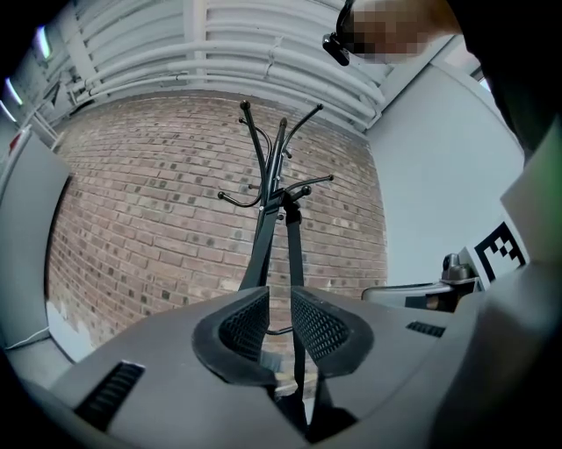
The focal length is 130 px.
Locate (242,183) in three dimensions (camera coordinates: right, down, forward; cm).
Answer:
(-19.8, -21.0, 67.6)

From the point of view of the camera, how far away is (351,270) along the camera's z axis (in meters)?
0.71

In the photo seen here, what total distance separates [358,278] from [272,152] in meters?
0.82

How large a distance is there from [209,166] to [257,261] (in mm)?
683

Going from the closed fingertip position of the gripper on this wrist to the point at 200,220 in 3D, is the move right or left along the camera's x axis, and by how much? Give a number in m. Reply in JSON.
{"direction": "left", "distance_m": 0.385}

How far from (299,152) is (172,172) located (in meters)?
0.80

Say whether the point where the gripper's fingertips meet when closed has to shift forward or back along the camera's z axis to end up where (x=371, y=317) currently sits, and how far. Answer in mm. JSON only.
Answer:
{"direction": "back", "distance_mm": 62}

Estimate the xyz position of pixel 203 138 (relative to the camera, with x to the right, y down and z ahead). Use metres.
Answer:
(-0.487, -0.541, 0.689)

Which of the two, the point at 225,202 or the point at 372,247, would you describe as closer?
the point at 225,202

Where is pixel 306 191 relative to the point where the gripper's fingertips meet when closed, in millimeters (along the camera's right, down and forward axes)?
(46, -118, 156)

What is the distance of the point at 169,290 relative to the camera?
458 mm

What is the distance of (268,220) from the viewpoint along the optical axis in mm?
265

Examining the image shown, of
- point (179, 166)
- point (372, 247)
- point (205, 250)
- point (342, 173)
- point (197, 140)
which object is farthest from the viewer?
point (342, 173)

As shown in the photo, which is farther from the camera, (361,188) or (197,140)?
(361,188)

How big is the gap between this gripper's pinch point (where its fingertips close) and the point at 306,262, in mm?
576

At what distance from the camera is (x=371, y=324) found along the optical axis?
4.2 cm

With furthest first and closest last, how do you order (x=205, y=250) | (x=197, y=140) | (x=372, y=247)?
(x=372, y=247)
(x=197, y=140)
(x=205, y=250)

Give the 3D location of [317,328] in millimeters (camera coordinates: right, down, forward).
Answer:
(22, 61, 63)

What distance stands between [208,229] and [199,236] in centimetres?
5.2

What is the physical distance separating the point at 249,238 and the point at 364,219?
0.78m

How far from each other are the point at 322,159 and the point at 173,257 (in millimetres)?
1081

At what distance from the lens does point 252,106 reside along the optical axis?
0.88m

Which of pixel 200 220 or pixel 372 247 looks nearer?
pixel 200 220

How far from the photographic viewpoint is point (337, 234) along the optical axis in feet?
2.44

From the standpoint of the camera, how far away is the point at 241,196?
2.154ft

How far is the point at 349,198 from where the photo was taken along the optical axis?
2.781 feet

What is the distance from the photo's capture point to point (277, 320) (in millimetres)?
542
